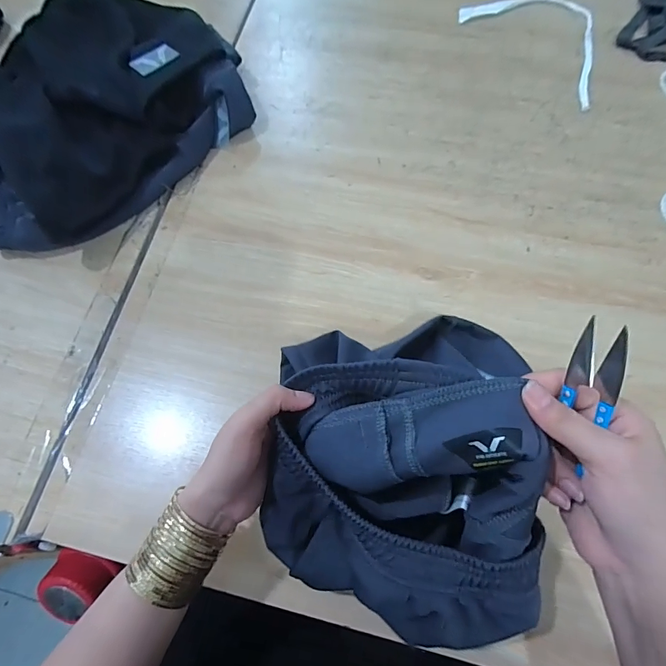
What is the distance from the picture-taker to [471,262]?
0.46 m

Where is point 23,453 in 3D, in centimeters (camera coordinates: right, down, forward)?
(-30.7, 12.0, 37.5)

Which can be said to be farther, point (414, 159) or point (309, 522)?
point (414, 159)

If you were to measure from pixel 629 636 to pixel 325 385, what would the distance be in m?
0.23

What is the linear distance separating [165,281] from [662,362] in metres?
0.53

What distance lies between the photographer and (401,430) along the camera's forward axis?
9.71 inches

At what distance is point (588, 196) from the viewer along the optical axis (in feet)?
1.63

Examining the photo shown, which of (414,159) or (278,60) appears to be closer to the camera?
(414,159)

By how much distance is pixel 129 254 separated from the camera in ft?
1.54

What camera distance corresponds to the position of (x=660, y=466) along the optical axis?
0.20 metres

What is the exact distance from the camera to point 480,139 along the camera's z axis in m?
0.53

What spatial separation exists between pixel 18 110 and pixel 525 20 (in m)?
0.66

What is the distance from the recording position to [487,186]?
0.50 m

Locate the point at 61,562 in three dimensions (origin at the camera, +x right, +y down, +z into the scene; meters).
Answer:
(-0.352, 0.299, 0.475)

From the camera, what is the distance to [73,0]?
1.892 ft

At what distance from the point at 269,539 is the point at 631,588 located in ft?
0.74

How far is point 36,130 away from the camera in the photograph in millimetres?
451

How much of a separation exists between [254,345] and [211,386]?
2.45 inches

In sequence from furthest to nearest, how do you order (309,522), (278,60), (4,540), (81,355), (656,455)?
(278,60) → (81,355) → (4,540) → (309,522) → (656,455)

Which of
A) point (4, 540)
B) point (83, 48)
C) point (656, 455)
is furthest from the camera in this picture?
point (83, 48)

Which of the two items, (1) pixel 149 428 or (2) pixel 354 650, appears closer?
(2) pixel 354 650

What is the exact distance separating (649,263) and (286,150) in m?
0.44

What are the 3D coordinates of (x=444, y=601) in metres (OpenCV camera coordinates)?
(0.075, 0.182, 0.254)
